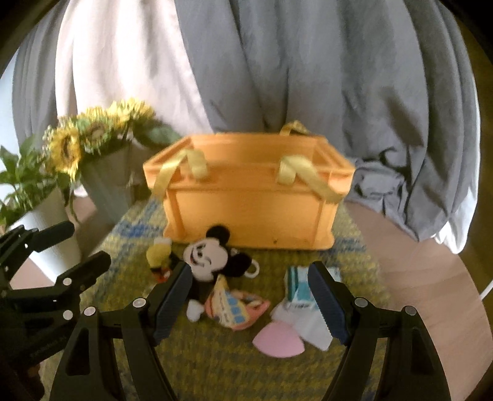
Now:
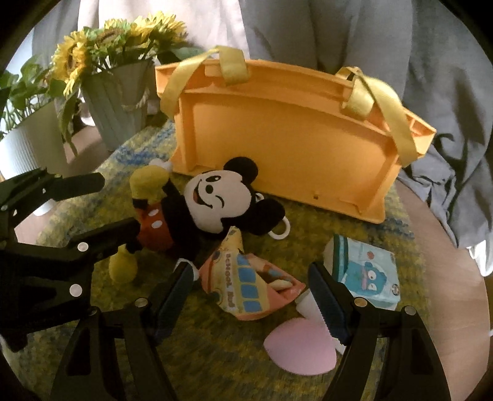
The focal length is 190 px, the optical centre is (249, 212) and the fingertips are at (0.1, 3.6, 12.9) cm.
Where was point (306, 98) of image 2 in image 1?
[251, 180]
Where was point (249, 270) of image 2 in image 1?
[233, 299]
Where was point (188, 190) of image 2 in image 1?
[186, 256]
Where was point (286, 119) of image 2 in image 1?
[240, 196]
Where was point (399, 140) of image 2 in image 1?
[321, 190]
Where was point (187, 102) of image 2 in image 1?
[171, 191]
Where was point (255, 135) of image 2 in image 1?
[223, 208]
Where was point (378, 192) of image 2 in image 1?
[318, 228]
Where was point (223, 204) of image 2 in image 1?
[210, 262]
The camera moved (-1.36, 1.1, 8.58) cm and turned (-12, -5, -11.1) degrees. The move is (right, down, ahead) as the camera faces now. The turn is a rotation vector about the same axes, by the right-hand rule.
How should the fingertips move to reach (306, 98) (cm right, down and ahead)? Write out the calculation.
In image 1: (251, 180)
Lens distortion: too large to triangulate
Estimated depth ≈ 13.1 cm
Right of the camera ≈ 4.6 cm
Down from the camera ≈ -9.4 cm
Offset = (right, down, depth) - fingertips = (4.6, -9.4, 13.1) - (0.1, 3.6, 12.9) = (4.5, -13.0, 0.2) cm
Between the fingers? no
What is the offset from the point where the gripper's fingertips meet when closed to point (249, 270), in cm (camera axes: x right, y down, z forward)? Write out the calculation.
In image 1: (233, 299)
Lens distortion: too large to triangulate
Estimated depth ≈ 10.9 cm
Right of the camera ≈ 0.0 cm
Down from the camera ≈ 3.5 cm
Offset = (right, down, depth) - fingertips = (0.0, 3.5, 10.9) - (0.1, 3.6, 12.9) = (-0.1, -0.1, -2.0) cm
Between the fingers? yes
